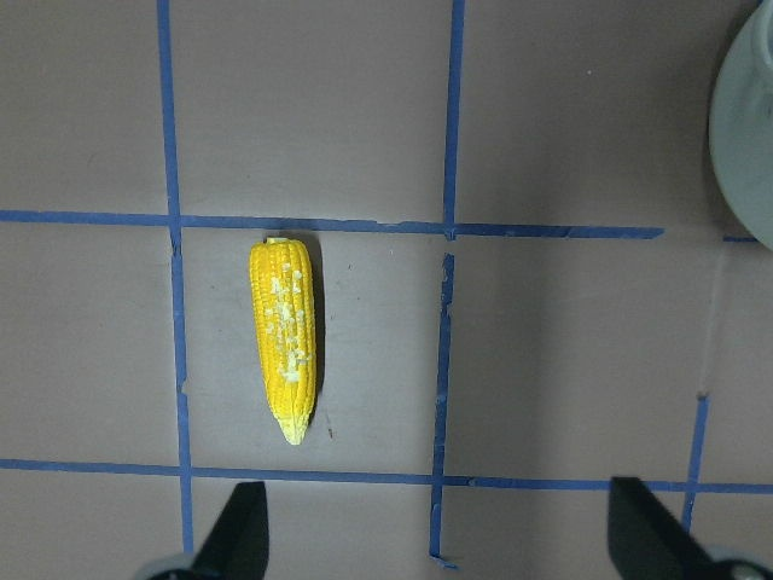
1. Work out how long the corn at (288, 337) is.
Probably 18.2 cm.
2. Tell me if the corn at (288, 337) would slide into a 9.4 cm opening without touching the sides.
yes
